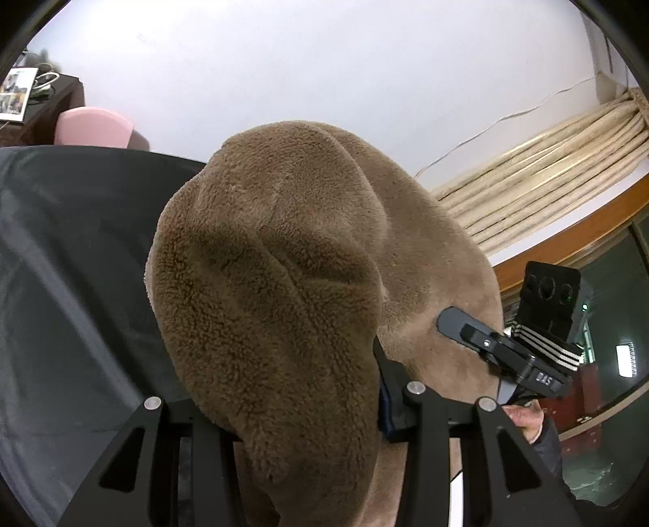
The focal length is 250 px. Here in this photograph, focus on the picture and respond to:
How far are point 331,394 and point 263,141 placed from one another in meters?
0.096

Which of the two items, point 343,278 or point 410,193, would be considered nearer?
point 343,278

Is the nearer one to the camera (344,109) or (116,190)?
(116,190)

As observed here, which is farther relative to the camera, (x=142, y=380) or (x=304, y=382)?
(x=142, y=380)

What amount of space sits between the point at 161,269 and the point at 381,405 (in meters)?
0.085

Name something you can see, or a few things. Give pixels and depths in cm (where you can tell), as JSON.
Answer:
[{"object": "dark grey bed sheet", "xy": [73, 284]}, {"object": "brown fleece garment", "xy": [276, 260], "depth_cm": 8.2}, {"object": "pink chair", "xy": [95, 128]}]

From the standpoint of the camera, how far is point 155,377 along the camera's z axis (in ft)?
0.534

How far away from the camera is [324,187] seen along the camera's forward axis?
0.098 meters

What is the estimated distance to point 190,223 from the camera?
0.073m

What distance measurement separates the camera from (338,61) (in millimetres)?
518

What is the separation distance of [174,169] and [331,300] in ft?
0.971

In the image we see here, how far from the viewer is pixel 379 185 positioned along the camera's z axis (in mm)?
128

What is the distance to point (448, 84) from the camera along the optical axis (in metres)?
0.578

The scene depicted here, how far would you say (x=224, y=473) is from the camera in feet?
0.152

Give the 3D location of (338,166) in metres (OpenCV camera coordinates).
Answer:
(0.008, -0.048, 0.102)

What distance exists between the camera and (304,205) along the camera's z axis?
9.2cm

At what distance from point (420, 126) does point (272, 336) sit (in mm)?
955

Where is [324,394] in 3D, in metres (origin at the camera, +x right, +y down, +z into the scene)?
(0.001, 0.036, 0.070)
